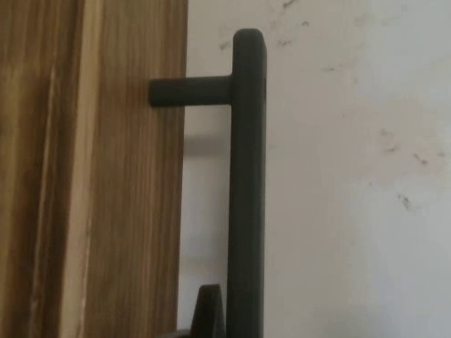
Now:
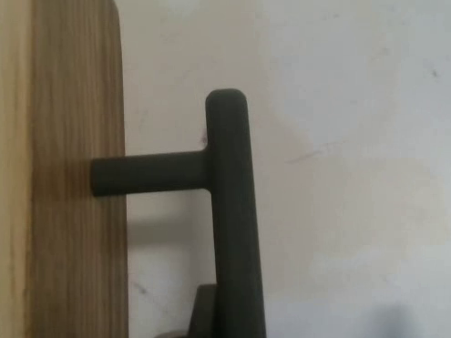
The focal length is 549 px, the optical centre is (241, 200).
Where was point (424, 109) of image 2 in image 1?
out of view
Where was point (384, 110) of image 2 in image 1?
out of view
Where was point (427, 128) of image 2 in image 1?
out of view
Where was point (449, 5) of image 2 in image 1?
out of view
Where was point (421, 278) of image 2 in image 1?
out of view
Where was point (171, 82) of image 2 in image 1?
out of view
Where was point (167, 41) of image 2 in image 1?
out of view
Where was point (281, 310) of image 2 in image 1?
out of view
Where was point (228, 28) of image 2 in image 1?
out of view
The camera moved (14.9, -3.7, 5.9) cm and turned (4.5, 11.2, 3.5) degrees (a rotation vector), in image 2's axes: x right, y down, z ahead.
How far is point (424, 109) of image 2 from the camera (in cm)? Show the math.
In image 1: out of view, so can't triangulate
Depth by eye ≈ 26.4 cm
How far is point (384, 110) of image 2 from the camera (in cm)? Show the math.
In image 1: out of view, so can't triangulate
Depth by eye ≈ 26.4 cm
